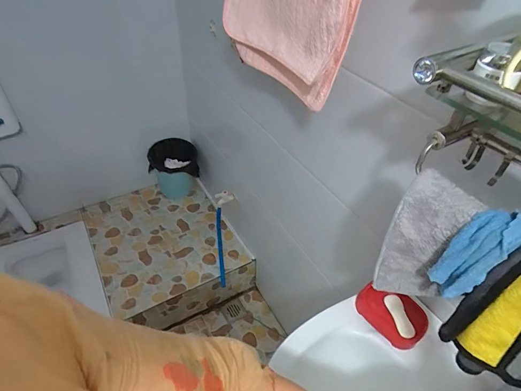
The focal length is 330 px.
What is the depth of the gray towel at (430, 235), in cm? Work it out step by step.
Endpoints: (441, 174), (375, 289)
Actual size ≈ 17.5 cm
Size in the image = √((441 − 375)² + (289 − 174)²) = 133 px
Distance = focal length × actual size / size in the image = 330 × 17.5 / 133 = 43.4 cm
